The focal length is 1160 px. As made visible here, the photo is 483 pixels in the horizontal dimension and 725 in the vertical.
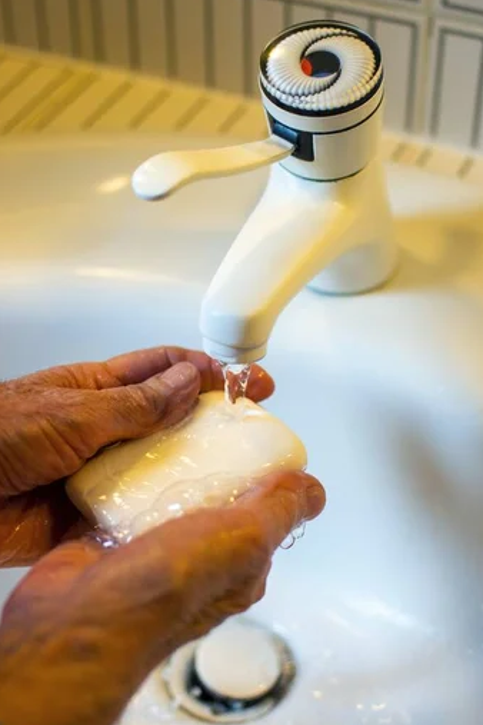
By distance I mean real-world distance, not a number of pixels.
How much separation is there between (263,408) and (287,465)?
53 millimetres

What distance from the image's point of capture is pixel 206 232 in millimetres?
637

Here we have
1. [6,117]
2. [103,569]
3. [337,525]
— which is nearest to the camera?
[103,569]

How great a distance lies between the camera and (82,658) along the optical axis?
1.34 ft

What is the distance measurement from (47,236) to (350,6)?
23 cm

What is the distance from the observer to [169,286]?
62cm

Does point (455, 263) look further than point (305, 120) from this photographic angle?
Yes

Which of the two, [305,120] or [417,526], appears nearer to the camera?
[305,120]

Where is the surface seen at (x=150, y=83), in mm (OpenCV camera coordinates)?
(-62, -192, 801)

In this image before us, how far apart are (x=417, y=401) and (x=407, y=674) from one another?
152 millimetres

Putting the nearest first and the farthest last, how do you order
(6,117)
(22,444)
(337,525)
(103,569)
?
(103,569)
(22,444)
(337,525)
(6,117)

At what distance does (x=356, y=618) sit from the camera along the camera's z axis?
2.09 feet

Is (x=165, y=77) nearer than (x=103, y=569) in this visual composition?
No

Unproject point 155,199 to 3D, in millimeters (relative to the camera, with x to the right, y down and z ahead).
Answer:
(-34, -64, 457)

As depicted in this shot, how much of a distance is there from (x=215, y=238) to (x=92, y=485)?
172 mm

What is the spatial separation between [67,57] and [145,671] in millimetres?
522

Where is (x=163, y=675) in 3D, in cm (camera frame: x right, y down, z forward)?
(-4, 17, 64)

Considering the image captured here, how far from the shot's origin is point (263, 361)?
60cm

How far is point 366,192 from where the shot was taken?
0.54 metres

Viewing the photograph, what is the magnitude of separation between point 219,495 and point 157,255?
17 cm

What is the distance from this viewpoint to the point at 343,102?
489 millimetres

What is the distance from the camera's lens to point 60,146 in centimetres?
69

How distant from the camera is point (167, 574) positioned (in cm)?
43
